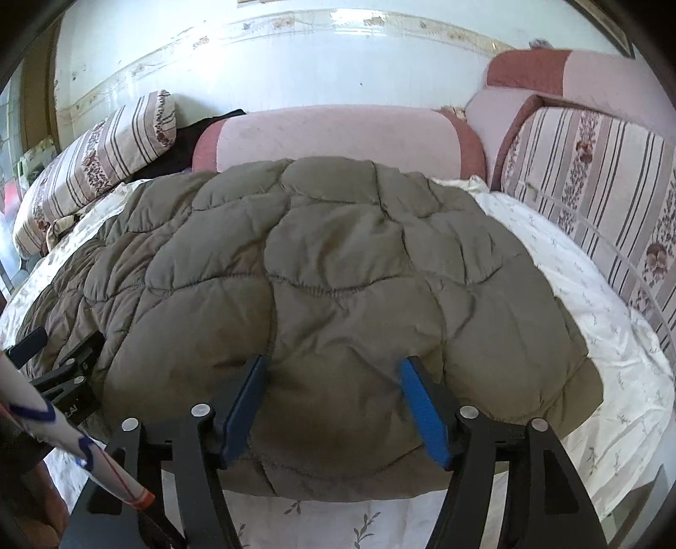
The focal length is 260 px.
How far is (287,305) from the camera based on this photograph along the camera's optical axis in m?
0.135

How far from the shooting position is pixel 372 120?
55.1 centimetres

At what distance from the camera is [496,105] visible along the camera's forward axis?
534mm

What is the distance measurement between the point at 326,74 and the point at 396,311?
0.896 meters

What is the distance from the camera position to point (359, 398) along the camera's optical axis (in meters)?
0.109

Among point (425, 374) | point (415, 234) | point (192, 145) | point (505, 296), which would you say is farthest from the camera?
point (192, 145)

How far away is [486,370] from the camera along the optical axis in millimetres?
116

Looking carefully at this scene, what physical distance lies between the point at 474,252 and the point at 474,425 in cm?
15.3

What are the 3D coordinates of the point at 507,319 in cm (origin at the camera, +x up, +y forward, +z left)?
(-1.7, 13.3, -10.6)

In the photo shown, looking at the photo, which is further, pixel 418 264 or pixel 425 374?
pixel 418 264

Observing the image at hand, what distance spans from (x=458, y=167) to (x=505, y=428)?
0.685 metres

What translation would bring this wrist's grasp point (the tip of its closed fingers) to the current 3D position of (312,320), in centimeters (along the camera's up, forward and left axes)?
(2.2, 0.2, 1.2)

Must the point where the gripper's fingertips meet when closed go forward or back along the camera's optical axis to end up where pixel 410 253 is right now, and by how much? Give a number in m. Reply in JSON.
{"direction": "forward", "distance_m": 0.043}

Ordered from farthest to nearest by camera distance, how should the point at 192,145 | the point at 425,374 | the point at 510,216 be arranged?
the point at 192,145
the point at 510,216
the point at 425,374

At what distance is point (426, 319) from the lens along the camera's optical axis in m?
0.140

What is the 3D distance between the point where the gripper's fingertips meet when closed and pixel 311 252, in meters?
0.069

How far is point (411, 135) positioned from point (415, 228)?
51.5 centimetres

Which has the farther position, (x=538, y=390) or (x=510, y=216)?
(x=510, y=216)

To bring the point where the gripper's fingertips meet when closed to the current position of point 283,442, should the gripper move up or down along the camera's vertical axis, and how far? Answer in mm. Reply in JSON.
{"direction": "down", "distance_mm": 28}

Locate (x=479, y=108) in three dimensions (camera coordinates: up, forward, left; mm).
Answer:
(618, 607, -489)

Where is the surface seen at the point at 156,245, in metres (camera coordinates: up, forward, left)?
(0.038, 0.174, 0.146)

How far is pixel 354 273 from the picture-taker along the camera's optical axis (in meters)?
0.152

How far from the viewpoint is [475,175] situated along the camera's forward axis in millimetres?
576

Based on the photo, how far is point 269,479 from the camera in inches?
3.70

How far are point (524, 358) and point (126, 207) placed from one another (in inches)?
16.83

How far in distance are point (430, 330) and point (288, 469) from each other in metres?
0.101
